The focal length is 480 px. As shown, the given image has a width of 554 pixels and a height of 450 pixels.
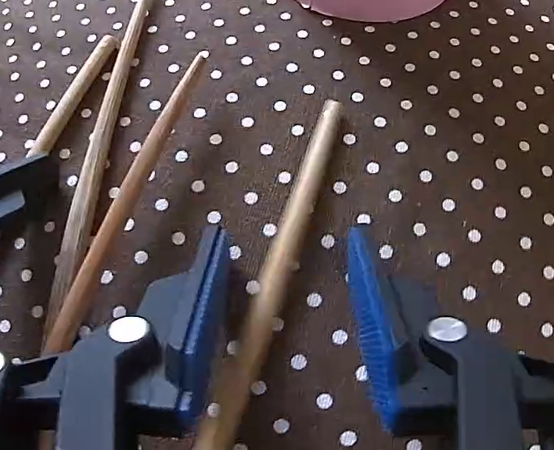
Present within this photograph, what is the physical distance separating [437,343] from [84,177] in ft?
0.432

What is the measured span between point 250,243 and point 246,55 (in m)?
0.086

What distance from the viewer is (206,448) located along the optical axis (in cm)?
12.3

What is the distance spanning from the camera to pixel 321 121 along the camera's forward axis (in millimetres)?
171

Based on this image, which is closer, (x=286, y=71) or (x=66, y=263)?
(x=66, y=263)

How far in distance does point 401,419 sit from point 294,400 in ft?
0.228

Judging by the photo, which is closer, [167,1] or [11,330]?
[11,330]

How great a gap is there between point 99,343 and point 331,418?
0.253ft

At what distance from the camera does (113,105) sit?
0.581 feet

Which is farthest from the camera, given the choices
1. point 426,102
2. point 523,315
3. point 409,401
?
point 426,102

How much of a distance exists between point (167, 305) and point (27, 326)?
0.079m

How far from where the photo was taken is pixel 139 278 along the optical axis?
0.154 m

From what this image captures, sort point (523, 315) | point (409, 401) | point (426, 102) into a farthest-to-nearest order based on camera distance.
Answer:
point (426, 102), point (523, 315), point (409, 401)

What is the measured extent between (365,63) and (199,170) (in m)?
0.082

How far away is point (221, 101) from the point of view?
0.184 meters

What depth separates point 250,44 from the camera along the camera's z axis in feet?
0.644

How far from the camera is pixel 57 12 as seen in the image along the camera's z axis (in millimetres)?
211

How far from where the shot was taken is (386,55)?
0.623 ft

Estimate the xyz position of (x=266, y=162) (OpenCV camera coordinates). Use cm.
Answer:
(-0.4, -2.2, 17.1)

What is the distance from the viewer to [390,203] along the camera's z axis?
163 mm

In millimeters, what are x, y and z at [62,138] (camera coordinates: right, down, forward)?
(-85, -31, 176)

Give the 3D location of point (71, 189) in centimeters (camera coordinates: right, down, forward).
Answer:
(-7.6, -1.1, 16.7)

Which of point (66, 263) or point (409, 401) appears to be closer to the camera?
point (409, 401)
